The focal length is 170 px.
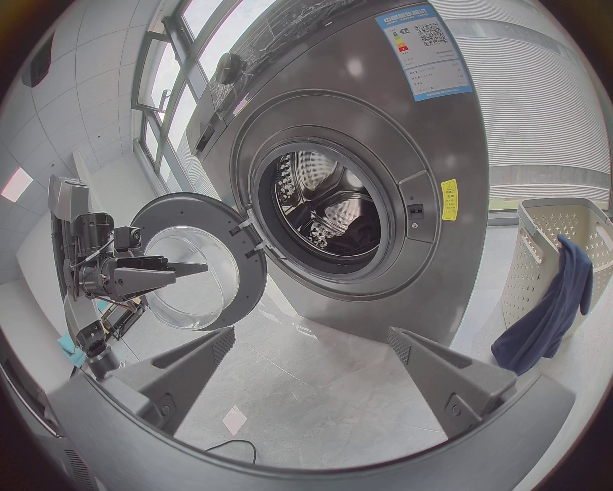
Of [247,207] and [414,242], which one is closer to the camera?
[414,242]

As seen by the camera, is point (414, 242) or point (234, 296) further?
point (234, 296)

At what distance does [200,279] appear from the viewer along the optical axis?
0.435m

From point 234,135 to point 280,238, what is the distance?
0.275 m

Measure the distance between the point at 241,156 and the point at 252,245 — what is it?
0.228 metres

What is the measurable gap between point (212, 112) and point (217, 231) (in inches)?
11.17

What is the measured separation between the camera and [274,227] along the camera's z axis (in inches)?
17.38

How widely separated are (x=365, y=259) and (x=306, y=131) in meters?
0.295

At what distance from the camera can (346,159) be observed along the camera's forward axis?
0.213 metres

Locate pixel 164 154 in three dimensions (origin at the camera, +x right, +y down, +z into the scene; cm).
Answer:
(-209.5, -133.5, 176.9)

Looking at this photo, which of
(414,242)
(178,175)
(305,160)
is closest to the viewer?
(414,242)

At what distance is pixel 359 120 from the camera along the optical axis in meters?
0.172

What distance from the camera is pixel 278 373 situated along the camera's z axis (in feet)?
1.728

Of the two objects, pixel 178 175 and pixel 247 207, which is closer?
pixel 247 207

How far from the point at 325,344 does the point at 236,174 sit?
2.074 ft

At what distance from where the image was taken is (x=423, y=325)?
1.049ft

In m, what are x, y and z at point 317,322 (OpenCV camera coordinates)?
(0.044, 0.321, 0.650)

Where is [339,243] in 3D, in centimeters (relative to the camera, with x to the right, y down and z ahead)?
(9.5, -0.4, 48.0)

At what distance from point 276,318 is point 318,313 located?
0.306 meters

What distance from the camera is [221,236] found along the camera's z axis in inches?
16.06

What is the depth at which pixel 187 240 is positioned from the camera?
1.252 feet

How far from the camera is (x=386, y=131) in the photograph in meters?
0.163

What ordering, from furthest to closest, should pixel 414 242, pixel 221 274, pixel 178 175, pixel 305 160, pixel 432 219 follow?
pixel 178 175
pixel 305 160
pixel 221 274
pixel 414 242
pixel 432 219
